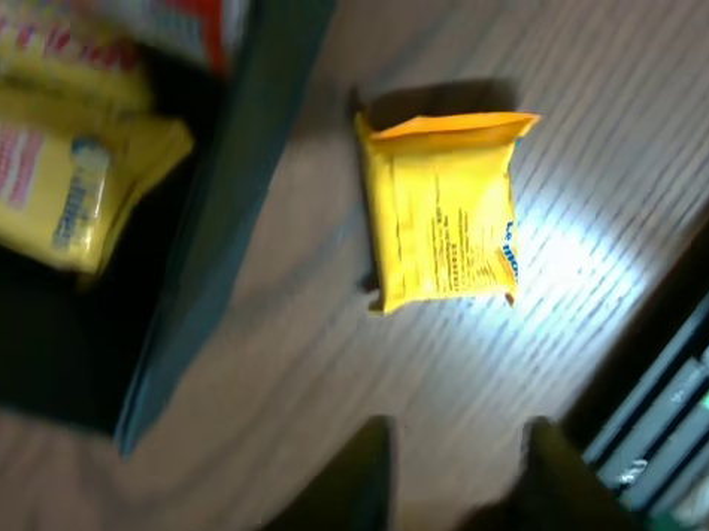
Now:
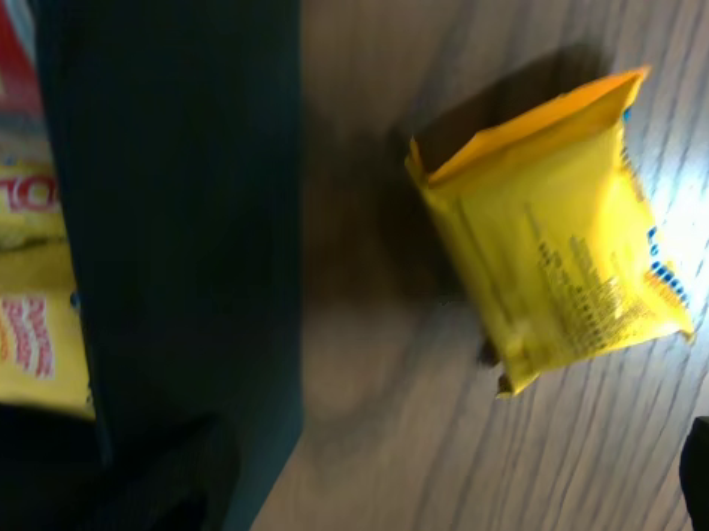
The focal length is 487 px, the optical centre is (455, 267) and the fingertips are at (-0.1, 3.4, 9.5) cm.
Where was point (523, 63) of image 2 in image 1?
[462, 79]
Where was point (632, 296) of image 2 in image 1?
[485, 260]
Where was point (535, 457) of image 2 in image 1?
[376, 374]
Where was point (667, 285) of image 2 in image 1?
[509, 262]
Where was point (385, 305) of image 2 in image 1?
[298, 223]
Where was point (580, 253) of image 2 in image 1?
[462, 221]
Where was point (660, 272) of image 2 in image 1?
[507, 253]
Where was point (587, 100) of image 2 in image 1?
[496, 122]
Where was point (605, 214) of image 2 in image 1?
[485, 200]
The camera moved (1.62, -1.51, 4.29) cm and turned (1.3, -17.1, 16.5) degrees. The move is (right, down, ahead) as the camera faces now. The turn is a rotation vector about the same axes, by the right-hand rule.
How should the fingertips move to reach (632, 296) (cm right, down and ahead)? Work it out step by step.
Match in image 1: (485, 260)
Lens distortion: small
Corrected for the turn = (485, 260) rotated by (-1.3, 17.1, -16.5) degrees = (634, 240)
Parallax in y = 240 - 296 = -56 px
Pixels from centre = 240 - 267 = -27 px
Depth = (focal length · move down - pixels from centre · move ahead) / parallax = (487 · (-1.51) - (-27) · 4.29) / (-56) = (-735.37 - (-115.83)) / (-56) = -619.54 / (-56) = 11.1 cm
Right of the camera = (x - centre x) · depth / focal length = (632 - 455) · 11.1 / 487 = 4.0 cm
Down from the camera = (y - centre y) · depth / focal length = (296 - 267) · 11.1 / 487 = 0.7 cm
From the fingertips = (right, down, depth) - fingertips = (4.0, 0.7, 11.1) - (-0.1, 3.4, 9.5) = (4.1, -2.7, 1.6) cm
If I closed now, would that point be between the fingertips? no
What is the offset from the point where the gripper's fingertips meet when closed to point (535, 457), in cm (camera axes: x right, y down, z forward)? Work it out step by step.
Match in image 1: (376, 374)
Lens distortion: small
Corrected for the turn = (376, 374) rotated by (-1.3, 17.1, -16.5) degrees = (556, 383)
Parallax in y = 383 - 457 = -74 px
Pixels from centre = 383 - 267 = 116 px
Depth = (focal length · move down - pixels from centre · move ahead) / parallax = (487 · (-1.51) - 116 · 4.29) / (-74) = (-735.37 - 497.64) / (-74) = -1233.01 / (-74) = 16.7 cm
Right of the camera = (x - centre x) · depth / focal length = (535 - 455) · 16.7 / 487 = 2.7 cm
Down from the camera = (y - centre y) · depth / focal length = (457 - 267) · 16.7 / 487 = 6.5 cm
From the fingertips = (right, down, depth) - fingertips = (2.7, 6.5, 16.7) - (-0.1, 3.4, 9.5) = (2.8, 3.1, 7.2) cm
If I closed now, would that point be between the fingertips? no
